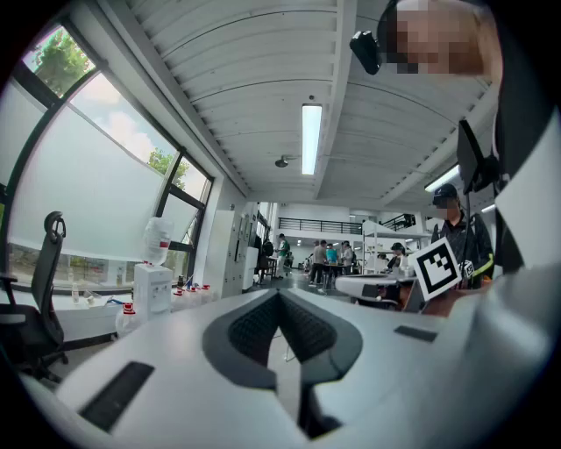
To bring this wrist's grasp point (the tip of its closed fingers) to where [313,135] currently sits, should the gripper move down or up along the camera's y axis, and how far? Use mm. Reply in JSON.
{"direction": "up", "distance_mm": 1051}

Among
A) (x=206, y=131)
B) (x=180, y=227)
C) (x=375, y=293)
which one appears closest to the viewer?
(x=375, y=293)

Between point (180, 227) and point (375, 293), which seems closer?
point (375, 293)

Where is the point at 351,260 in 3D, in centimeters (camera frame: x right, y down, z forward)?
(223.4, 115.4, 373.0)

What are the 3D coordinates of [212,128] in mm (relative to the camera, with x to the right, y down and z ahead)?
(-1002, -1443, 1630)

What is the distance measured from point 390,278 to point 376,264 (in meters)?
2.992

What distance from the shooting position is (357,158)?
192.8cm

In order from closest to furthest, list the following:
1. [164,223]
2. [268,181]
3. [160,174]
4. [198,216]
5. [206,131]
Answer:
[164,223]
[160,174]
[206,131]
[198,216]
[268,181]

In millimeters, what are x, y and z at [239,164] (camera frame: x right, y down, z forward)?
(-792, -1204, 2502)

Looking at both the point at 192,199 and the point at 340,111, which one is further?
the point at 192,199

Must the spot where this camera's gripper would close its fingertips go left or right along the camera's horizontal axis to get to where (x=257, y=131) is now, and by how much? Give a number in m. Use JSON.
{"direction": "left", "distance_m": 0.324}

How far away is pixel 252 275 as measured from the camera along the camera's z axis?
3109 mm

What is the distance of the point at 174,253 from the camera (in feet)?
6.024

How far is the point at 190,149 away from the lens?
5.552ft

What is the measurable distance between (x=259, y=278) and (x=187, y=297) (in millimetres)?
2554

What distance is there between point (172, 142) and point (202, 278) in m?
2.217

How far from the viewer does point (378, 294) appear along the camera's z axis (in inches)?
5.96

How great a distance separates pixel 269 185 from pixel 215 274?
233.8 centimetres

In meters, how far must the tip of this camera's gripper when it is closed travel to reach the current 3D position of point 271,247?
3.747

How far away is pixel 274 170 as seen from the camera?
2.620 metres

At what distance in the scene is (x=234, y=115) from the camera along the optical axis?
1.431 meters

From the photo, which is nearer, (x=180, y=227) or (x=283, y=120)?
(x=283, y=120)

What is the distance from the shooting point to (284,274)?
4684 mm

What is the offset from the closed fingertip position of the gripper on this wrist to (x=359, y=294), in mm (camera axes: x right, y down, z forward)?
(114, 53, 59)

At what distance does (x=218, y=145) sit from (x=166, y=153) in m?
0.853

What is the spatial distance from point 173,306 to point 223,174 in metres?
2.342

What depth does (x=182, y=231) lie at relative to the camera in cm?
196.5
